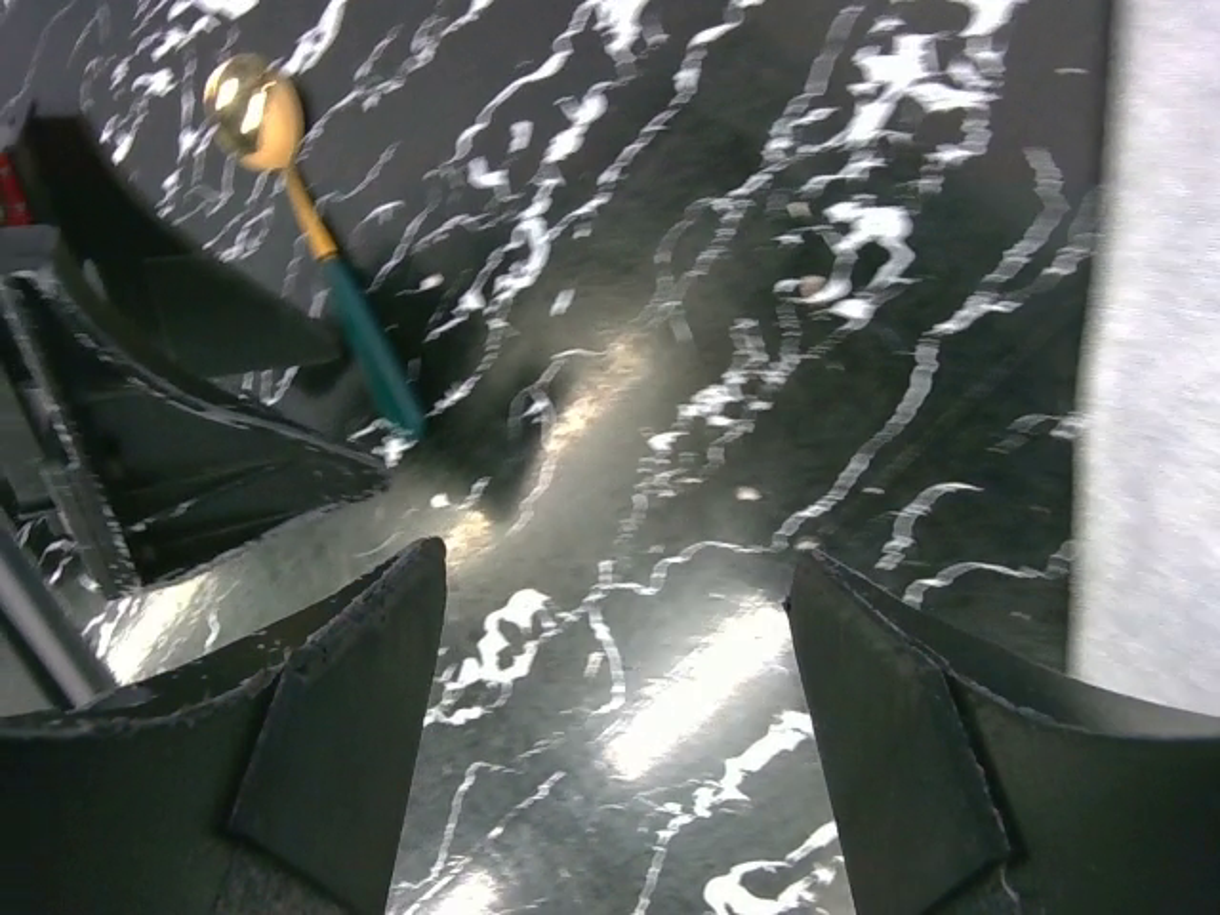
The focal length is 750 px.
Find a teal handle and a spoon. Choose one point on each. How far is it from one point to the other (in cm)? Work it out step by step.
Teal handle: pixel (391, 391), depth ~ 30.5 cm
Spoon: pixel (252, 103), depth ~ 31.7 cm
Offset across the image ~ 14.1 cm
Depth offset = 31.7 - 30.5 = 1.2 cm
Total distance = sqrt(offset across the image**2 + depth offset**2) = sqrt(14.1**2 + 1.2**2) = 14.2 cm
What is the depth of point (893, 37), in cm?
25.1
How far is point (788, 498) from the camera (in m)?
0.265
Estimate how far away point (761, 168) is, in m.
0.266
